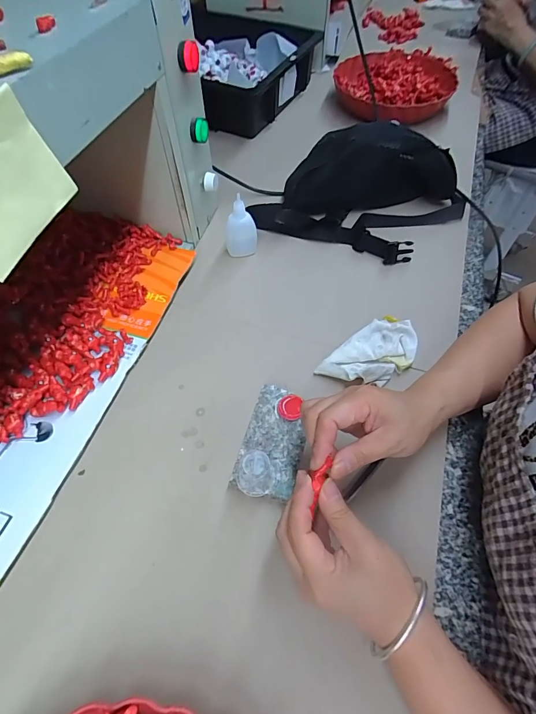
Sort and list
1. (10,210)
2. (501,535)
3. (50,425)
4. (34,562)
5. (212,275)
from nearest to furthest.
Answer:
(10,210) → (501,535) → (34,562) → (50,425) → (212,275)

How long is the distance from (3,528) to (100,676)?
15.3 centimetres

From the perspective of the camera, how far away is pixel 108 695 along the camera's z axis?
11.44 inches

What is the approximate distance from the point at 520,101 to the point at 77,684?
1.505 m

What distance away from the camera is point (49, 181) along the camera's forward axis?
0.285 metres

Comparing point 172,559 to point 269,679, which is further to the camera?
point 172,559

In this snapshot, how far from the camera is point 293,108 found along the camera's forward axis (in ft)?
2.832

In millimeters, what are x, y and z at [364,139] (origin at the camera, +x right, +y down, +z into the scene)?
(142, -322, 560)

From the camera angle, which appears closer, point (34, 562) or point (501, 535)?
point (501, 535)

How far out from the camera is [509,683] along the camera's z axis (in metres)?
0.275

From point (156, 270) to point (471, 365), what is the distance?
0.406 meters

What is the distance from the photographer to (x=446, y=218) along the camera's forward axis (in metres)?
0.615

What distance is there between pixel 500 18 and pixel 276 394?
131.1 centimetres

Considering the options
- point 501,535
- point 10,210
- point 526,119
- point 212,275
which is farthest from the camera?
point 526,119

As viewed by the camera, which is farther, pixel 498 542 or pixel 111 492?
pixel 111 492

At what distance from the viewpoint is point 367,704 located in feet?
0.944

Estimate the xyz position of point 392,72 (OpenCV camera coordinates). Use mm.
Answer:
(281, -642, 855)

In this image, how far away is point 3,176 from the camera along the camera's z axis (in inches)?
9.89

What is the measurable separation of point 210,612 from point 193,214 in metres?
0.507

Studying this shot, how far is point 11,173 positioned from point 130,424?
0.248m

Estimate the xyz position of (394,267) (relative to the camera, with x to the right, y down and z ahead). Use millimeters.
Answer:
(186, -132, 559)

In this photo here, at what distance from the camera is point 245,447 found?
0.381 m

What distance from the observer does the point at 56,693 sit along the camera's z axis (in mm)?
290
